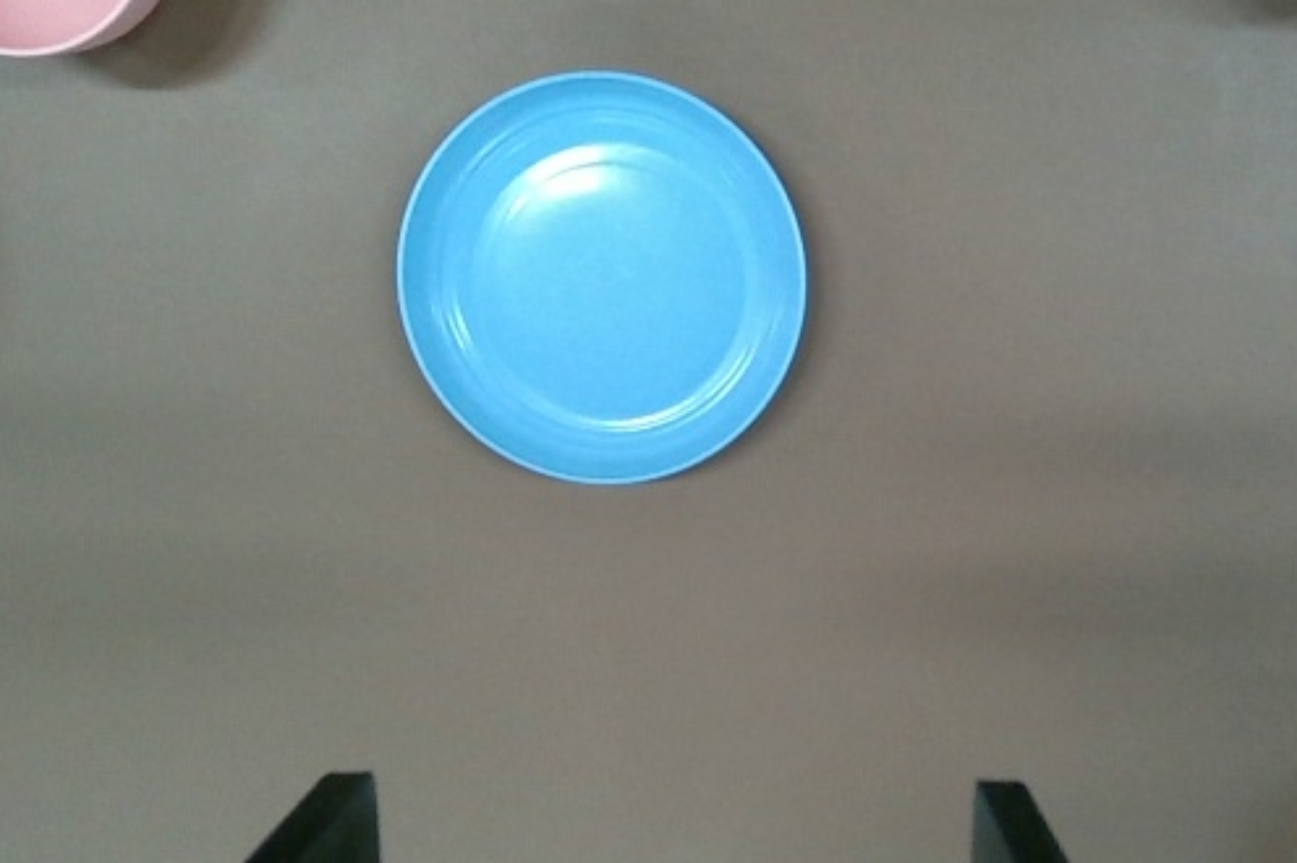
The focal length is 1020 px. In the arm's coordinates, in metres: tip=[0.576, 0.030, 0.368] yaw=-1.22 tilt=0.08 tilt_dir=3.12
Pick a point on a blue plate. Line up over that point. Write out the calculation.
Blue plate: at (602, 278)
Spot straight below the gripper: (742, 424)
Offset right in the image ~ -0.070 m
Offset up in the image ~ 0.073 m
Image right, in the arm's axes = (cos(yaw), sin(yaw)) = (cos(-1.22), sin(-1.22)) = (0.344, -0.939)
Image up, in the arm's axes = (-sin(yaw), cos(yaw)) = (0.939, 0.344)
Move = offset right * image right + offset up * image up = -0.070 * (0.344, -0.939) + 0.073 * (0.939, 0.344) = (0.044, 0.091) m
New position = tip + move = (0.576, 0.030) + (0.044, 0.091) = (0.620, 0.121) m
Distance to move = sqrt(0.044**2 + 0.091**2) = 0.101 m
Lined up already (within 0.02 m)? 0.101 >= 0.02, so no
